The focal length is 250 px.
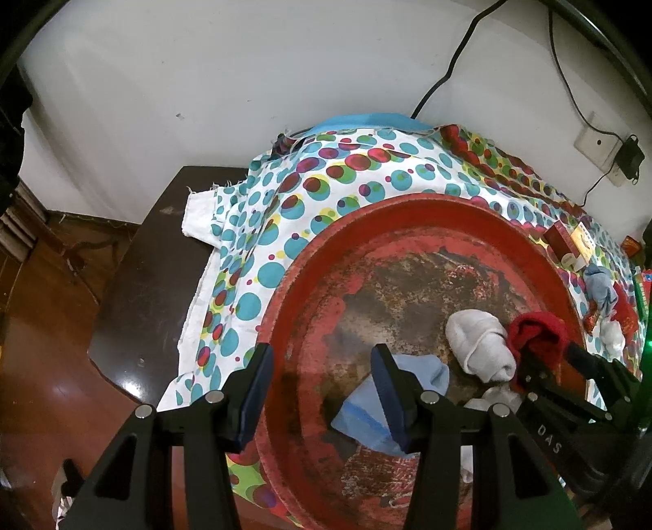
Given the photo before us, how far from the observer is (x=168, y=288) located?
0.363 meters

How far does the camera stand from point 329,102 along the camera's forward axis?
12.57 inches

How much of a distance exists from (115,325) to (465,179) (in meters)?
0.602

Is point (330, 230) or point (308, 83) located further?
point (308, 83)

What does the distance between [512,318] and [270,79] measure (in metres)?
0.464

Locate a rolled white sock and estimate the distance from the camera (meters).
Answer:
(477, 343), 0.150 meters

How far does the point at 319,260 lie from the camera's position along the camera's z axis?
191mm

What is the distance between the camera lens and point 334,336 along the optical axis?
0.191 metres

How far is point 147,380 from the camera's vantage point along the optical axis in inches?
11.72

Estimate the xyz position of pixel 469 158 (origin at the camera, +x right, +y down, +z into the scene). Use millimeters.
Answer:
(227, -188, 301)

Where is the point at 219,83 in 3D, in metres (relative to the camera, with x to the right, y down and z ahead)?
(-0.180, -0.347, 0.308)

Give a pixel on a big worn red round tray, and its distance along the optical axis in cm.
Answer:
[310, 261], 17.9 cm

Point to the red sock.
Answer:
(538,326)

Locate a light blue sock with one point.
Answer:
(424, 379)

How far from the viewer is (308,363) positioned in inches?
7.17

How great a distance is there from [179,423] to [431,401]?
8.6cm

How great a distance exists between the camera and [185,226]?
1.336 ft

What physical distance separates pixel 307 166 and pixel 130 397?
431mm

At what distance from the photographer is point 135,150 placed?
1.553 ft

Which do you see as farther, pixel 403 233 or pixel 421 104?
pixel 421 104

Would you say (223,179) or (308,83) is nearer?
(308,83)
